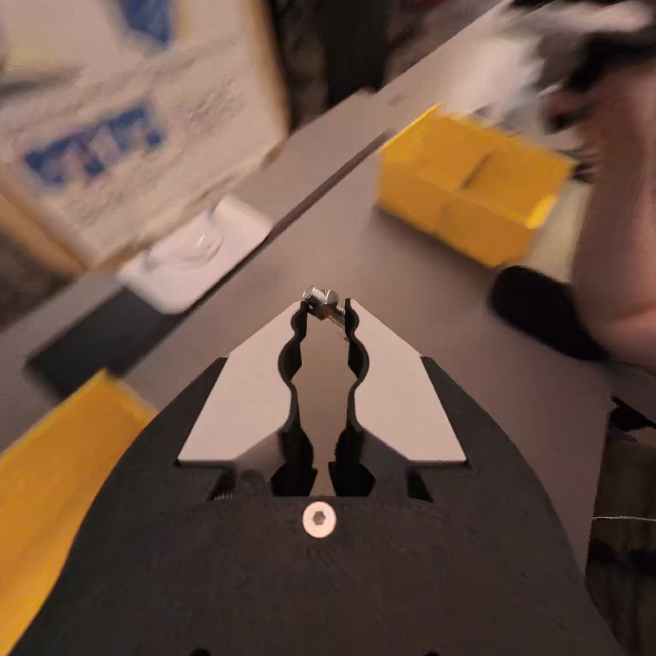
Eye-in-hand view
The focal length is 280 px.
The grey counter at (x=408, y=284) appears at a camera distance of 47.1 cm.
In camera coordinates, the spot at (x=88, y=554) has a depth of 4.9 cm.
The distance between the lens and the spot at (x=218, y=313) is 41.9 cm.
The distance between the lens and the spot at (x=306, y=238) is 50.1 cm.
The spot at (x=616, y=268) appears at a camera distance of 33.7 cm.
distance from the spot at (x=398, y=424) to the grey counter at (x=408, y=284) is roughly 42.8 cm
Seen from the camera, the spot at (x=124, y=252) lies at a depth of 28.7 cm.
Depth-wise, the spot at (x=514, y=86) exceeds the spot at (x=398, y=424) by 83.9 cm.
